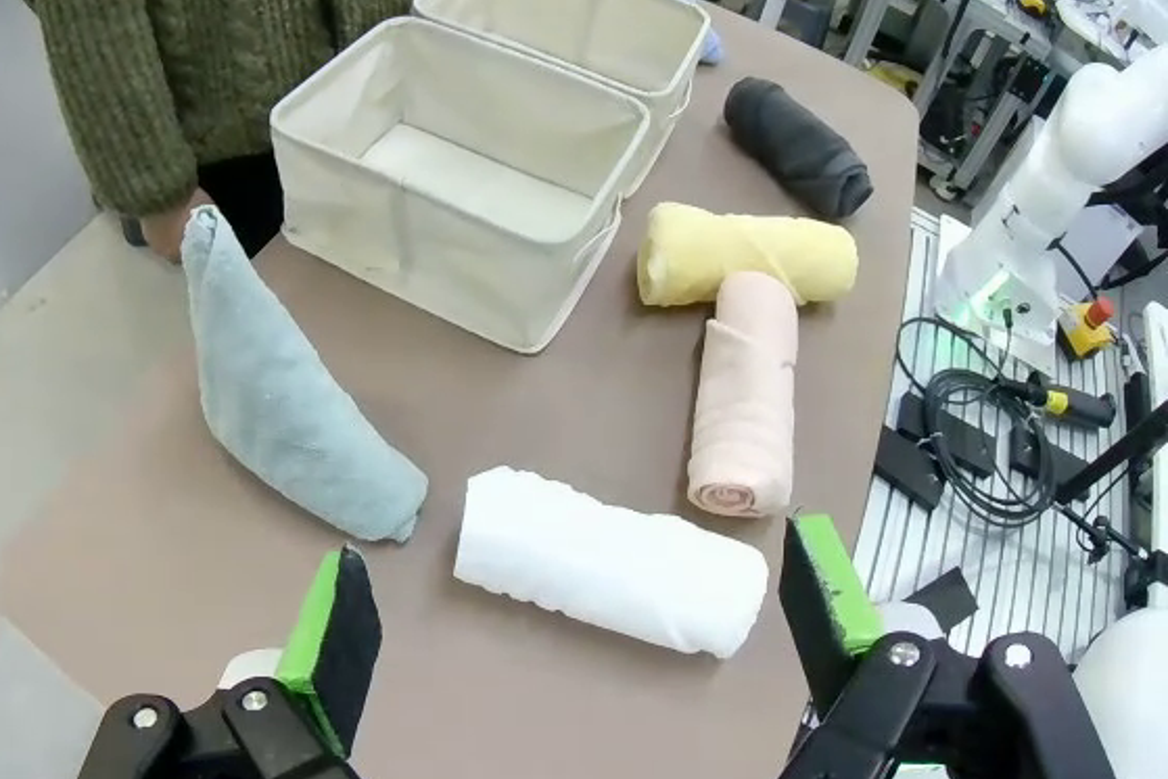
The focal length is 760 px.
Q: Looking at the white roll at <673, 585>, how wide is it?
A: 3.2 in
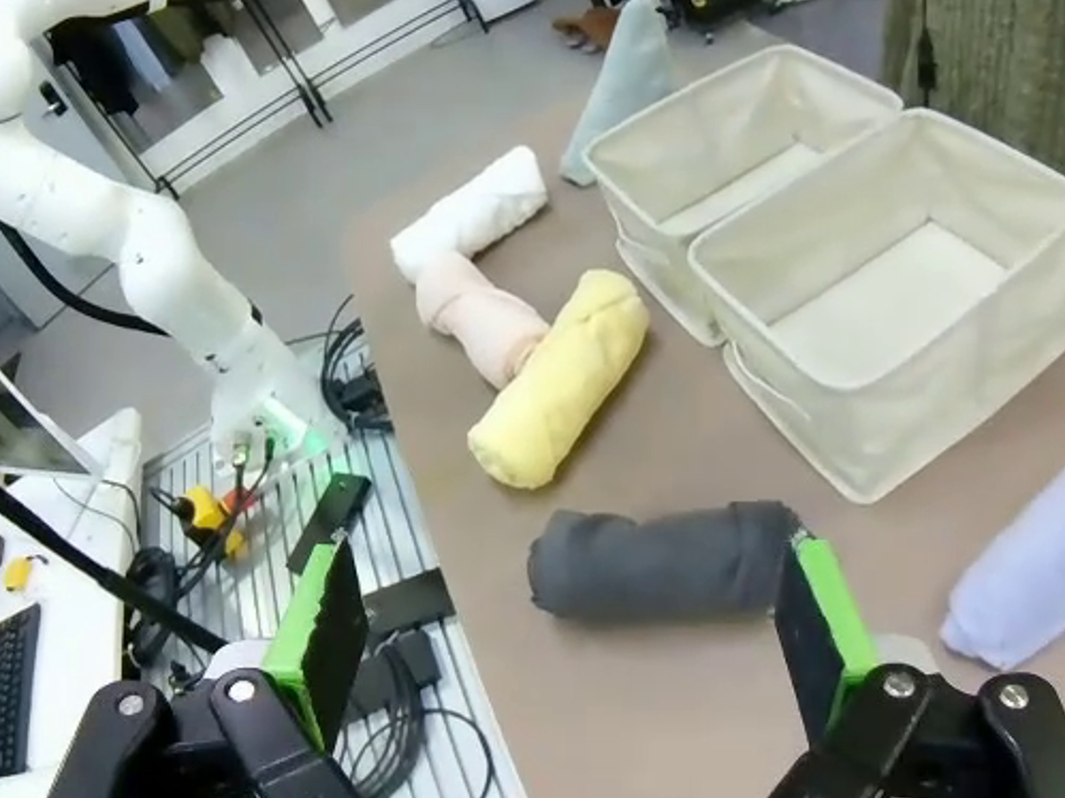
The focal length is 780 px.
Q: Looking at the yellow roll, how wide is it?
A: 3.0 in
